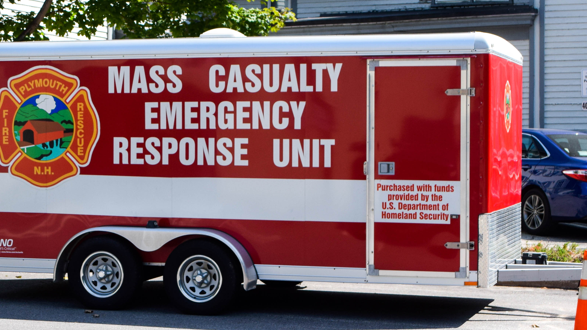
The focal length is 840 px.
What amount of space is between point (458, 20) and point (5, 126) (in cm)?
1166

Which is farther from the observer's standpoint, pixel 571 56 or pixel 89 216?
pixel 571 56

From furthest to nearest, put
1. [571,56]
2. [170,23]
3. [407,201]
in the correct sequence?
[571,56] → [170,23] → [407,201]

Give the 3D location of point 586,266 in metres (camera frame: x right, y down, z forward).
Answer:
(2.37, 0.82, 6.83)

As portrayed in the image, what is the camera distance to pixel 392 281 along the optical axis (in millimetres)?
7602

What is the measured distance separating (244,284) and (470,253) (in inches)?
81.2

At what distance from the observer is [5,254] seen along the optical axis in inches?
334

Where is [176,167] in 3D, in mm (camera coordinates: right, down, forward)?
(-1112, 20, 8073)

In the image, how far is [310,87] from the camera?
7.75 metres

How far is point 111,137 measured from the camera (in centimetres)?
822

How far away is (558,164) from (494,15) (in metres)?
6.25

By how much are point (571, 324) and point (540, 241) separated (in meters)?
4.50

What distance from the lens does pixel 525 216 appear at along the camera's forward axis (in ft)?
42.7

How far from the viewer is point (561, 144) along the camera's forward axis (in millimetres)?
12601

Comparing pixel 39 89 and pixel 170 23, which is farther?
pixel 170 23

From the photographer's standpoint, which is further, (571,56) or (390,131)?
(571,56)

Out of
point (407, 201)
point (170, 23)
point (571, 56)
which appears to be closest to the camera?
point (407, 201)

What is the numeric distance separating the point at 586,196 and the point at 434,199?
5.26 m

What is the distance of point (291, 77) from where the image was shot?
25.5 ft

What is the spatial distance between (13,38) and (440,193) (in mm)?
7883

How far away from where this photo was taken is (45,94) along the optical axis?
27.5 ft

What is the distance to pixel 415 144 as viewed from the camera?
751 cm

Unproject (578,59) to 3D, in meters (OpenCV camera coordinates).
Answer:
(5.86, -2.18, 17.25)
